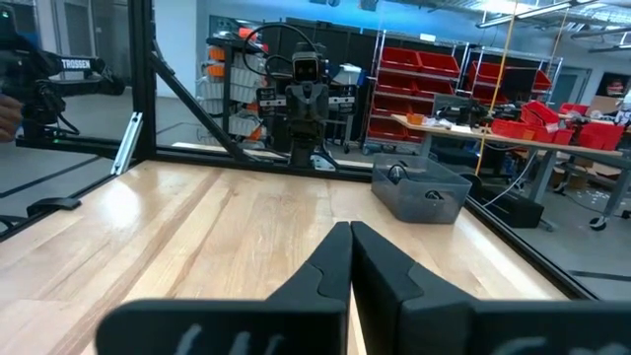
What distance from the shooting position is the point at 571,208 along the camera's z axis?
10.878 ft

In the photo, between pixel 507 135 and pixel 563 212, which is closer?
pixel 507 135

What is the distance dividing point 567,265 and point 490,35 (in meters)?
3.415

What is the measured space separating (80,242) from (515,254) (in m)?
0.621

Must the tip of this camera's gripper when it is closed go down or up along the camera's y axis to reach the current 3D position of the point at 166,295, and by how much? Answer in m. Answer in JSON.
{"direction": "down", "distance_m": 0.101}

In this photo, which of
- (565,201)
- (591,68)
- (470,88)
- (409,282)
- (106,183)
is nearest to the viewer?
(409,282)

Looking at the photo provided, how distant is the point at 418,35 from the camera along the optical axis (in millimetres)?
4075

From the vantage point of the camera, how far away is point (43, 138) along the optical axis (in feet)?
2.276

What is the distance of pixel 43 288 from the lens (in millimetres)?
314

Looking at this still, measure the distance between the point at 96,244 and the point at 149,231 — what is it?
0.063 metres

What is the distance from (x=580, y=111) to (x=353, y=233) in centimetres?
419.5

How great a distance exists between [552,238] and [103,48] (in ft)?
17.080

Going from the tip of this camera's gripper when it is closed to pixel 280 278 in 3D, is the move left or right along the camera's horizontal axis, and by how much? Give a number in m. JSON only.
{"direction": "left", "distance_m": 0.053}

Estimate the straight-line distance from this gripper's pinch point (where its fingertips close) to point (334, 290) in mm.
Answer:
49

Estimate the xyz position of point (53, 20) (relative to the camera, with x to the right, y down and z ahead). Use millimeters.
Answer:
(-3023, -1826, 3654)

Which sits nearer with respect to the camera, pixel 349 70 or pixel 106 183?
pixel 106 183

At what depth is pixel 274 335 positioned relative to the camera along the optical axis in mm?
36

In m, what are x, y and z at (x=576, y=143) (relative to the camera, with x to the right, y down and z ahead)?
(2.027, -0.275, 2.469)

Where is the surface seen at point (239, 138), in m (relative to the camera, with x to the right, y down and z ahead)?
(-0.655, -0.342, 2.722)

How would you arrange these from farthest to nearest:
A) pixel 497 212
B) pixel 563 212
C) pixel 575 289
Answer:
1. pixel 563 212
2. pixel 497 212
3. pixel 575 289

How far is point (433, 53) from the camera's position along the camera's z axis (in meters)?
4.010

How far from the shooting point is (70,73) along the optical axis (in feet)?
2.441

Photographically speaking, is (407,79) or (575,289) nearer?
(575,289)

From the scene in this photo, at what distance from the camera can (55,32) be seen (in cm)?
369.2

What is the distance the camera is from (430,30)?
427.3 cm

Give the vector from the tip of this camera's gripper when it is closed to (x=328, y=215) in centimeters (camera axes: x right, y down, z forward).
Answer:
(1.1, 4.5, 45.0)

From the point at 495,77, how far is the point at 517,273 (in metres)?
4.487
